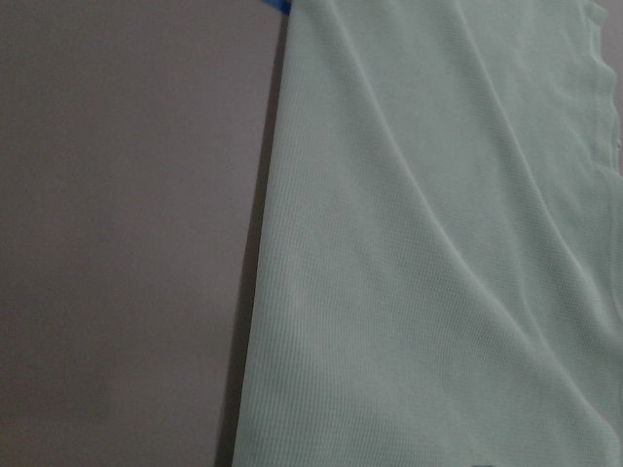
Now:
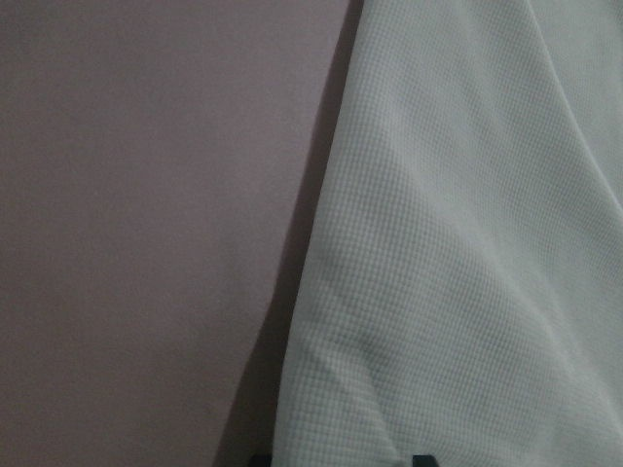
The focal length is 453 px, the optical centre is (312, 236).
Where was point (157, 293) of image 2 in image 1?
out of view
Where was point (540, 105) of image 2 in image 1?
[423, 245]
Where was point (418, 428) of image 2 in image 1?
out of view
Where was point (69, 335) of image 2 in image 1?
out of view
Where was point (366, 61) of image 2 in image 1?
[270, 261]
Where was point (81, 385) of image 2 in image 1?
out of view
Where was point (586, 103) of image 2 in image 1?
[466, 226]
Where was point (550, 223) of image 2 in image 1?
[441, 342]
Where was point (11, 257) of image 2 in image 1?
out of view
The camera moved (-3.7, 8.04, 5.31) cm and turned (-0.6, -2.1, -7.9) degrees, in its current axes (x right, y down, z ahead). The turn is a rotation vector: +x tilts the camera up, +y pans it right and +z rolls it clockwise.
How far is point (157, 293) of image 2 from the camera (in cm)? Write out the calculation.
Match in image 1: out of view, so can't triangulate
Depth: about 13.8 cm
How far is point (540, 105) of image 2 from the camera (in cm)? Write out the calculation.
Match in image 1: (423, 245)
Lens distortion: small
Corrected for the turn = (423, 245) rotated by (0.6, 2.1, 7.9) degrees = (439, 257)
Disparity in y = 257 - 105 = 152 px
Pixels from centre = 257 - 236 = 21 px
Depth = (focal length * move down - pixels from centre * move ahead) / disparity = (453 * 8.04 - 21 * 5.31) / 152 = (3642.12 - 111.51) / 152 = 3530.61 / 152 = 23.2 cm
